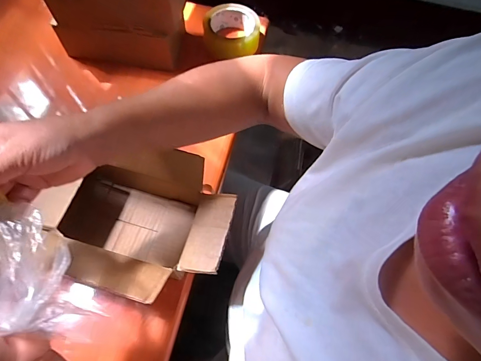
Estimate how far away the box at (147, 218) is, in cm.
42.8
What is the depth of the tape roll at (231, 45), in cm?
64.6
